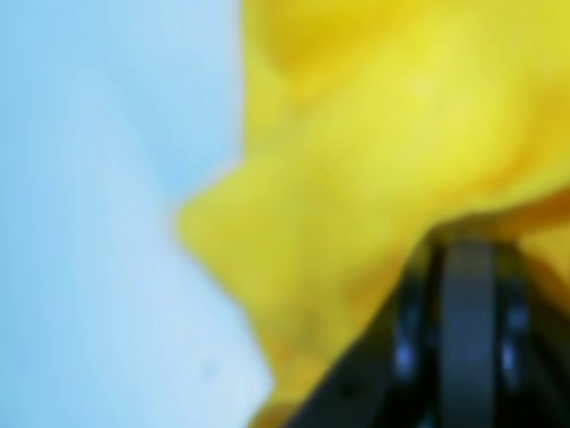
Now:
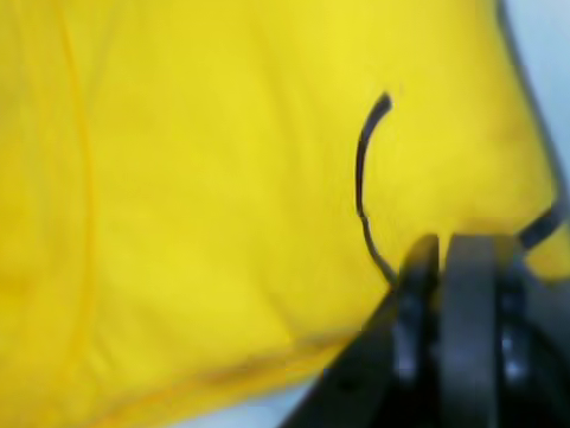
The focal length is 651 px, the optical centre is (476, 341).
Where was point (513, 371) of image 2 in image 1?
moved
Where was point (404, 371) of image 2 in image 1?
on the gripper
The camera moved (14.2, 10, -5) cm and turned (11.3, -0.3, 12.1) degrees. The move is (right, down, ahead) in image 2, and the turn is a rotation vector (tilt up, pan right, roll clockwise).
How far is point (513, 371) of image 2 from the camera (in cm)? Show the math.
In image 1: it moved, so can't triangulate
Depth ≈ 9.2 cm
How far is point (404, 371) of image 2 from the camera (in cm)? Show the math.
In image 1: it moves with the camera, so can't triangulate
Depth ≈ 9.1 cm
